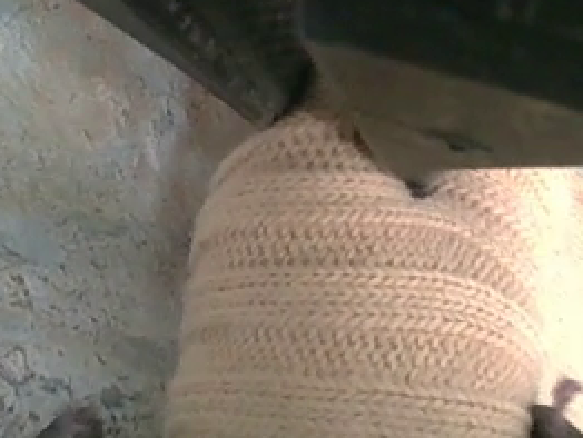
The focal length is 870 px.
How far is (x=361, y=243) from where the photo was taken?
0.089 meters

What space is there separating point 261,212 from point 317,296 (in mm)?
11

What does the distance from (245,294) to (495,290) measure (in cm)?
2.6

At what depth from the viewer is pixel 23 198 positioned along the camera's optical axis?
108 millimetres

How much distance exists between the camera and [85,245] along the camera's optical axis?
111 millimetres

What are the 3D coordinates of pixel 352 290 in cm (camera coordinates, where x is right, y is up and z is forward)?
(0.6, -0.7, 8.8)

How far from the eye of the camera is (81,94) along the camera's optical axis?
0.377 ft

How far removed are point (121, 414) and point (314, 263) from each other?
0.121 feet

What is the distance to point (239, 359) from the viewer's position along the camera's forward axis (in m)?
0.091

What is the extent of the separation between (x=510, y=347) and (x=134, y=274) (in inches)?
1.92

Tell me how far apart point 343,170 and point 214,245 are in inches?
0.68

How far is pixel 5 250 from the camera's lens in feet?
0.346

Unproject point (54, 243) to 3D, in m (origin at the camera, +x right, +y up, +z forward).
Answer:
(-0.029, -0.003, 0.109)

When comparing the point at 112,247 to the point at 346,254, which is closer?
the point at 346,254

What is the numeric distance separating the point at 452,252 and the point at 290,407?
2.3 centimetres

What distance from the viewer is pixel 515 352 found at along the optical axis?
0.093 m

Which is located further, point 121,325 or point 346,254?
point 121,325

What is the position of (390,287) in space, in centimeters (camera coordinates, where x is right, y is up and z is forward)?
(1.0, -0.7, 8.8)

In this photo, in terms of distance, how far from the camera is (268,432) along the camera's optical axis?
3.48 inches

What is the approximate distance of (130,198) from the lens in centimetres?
11.6
